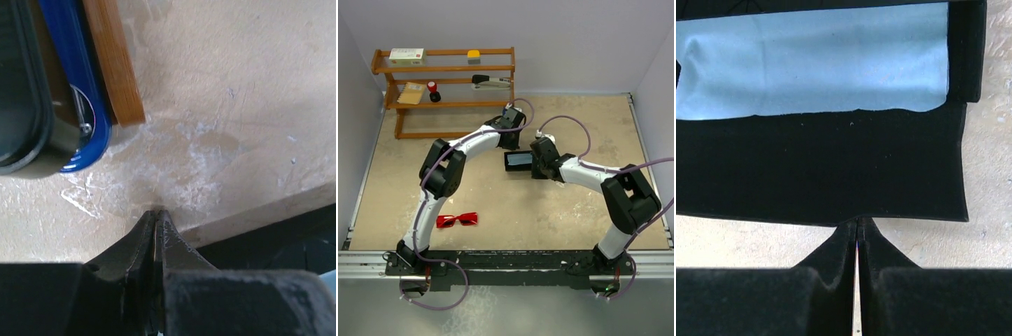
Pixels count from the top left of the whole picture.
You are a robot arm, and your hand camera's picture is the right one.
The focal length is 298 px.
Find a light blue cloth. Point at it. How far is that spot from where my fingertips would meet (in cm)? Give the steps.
Where the fingertips would meet: at (857, 217), depth ≈ 15.0 cm
Light blue cloth: at (809, 64), depth ≈ 14.3 cm
Ahead = object depth - fingertip depth = 14.3 - 15.0 = -0.7 cm
Right of the fingertips ≈ -2.3 cm
Down from the fingertips ≈ -7.4 cm
Distance = √(ahead² + right² + down²) = √((-0.7)² + (-2.3)² + (-7.4)²) = 7.8 cm
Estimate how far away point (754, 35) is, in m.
0.14
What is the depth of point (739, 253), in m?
0.19
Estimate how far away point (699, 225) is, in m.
0.19
